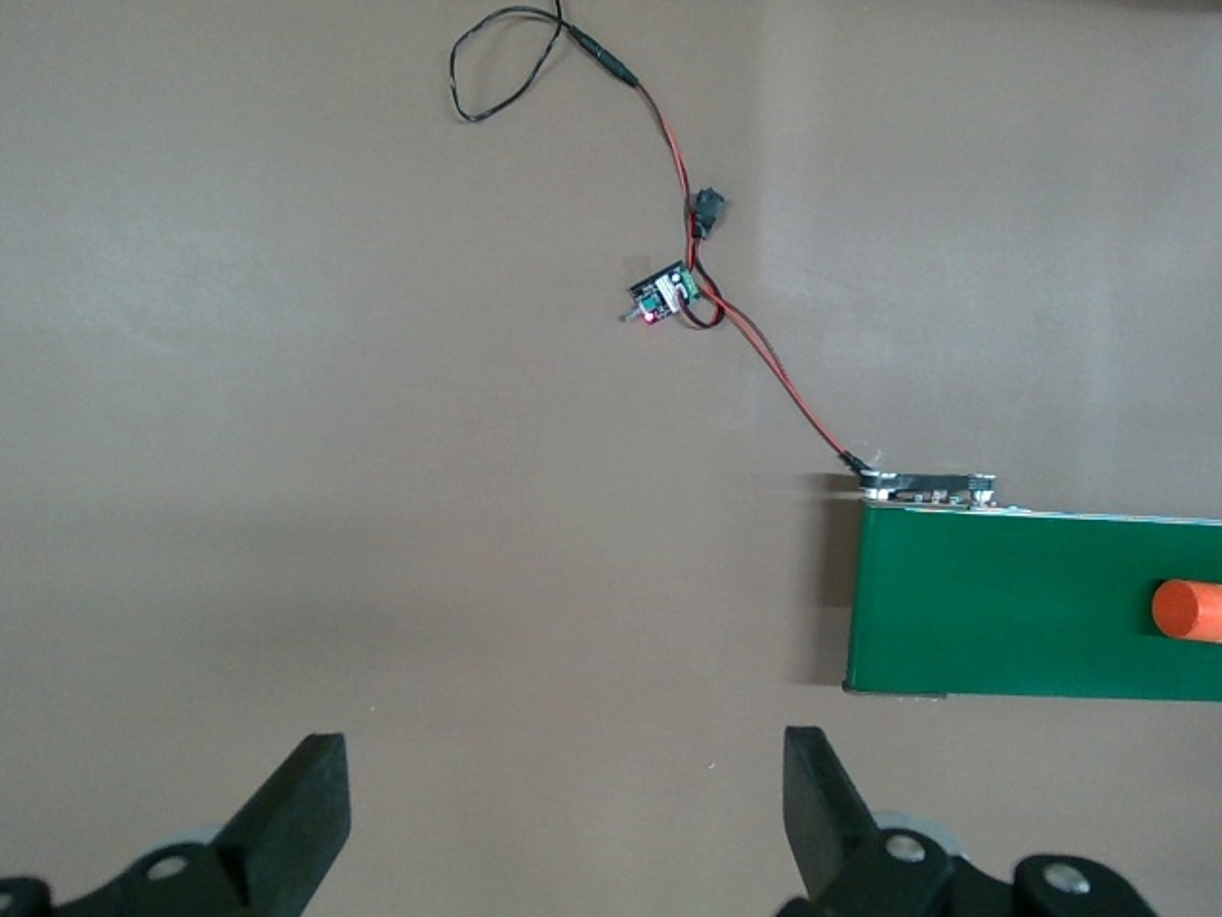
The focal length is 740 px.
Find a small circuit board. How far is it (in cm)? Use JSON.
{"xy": [669, 291], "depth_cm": 60.8}
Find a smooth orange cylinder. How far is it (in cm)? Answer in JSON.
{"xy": [1186, 606], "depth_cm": 56.8}
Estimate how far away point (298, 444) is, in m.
0.619
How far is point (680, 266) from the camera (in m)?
0.609
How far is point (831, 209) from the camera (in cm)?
61.9
